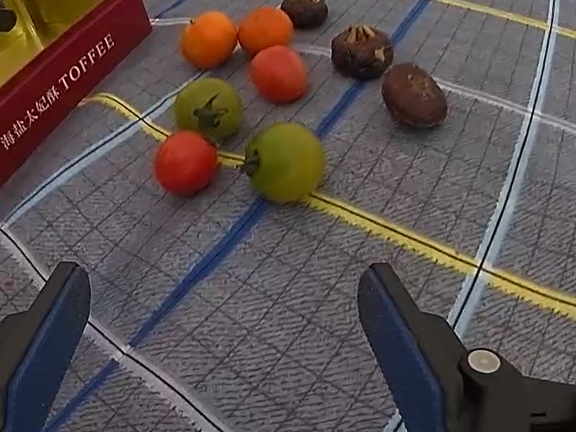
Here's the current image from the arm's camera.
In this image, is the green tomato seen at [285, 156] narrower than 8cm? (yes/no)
Yes

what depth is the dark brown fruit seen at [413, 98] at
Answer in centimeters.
I'd say 21.3cm.

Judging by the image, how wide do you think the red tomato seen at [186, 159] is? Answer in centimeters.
Best guess: 3.1cm.

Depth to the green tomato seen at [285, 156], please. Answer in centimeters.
Roughly 19.6cm from the viewpoint.

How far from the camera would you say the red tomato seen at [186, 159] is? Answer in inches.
About 8.5in.

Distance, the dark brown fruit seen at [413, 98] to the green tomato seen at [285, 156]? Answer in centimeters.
Close to 7.5cm.

